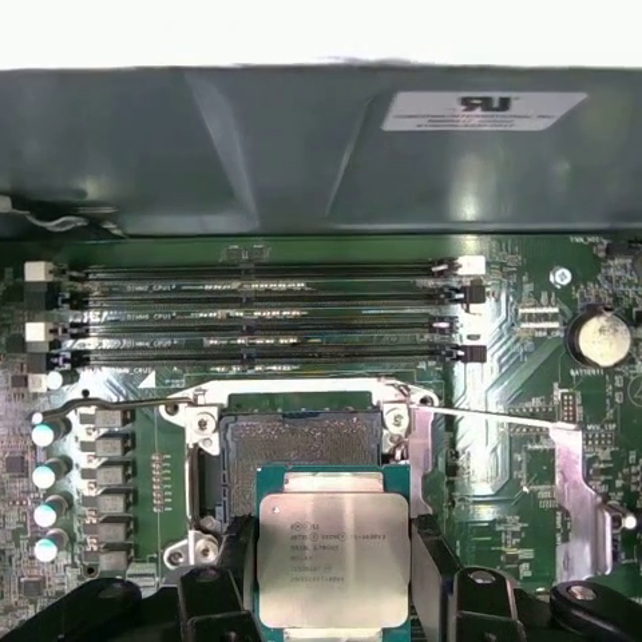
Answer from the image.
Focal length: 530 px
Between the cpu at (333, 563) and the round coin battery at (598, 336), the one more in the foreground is the cpu.
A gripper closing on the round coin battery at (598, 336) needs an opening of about 0.9 inches.
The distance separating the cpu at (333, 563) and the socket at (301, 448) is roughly 2.0 inches.
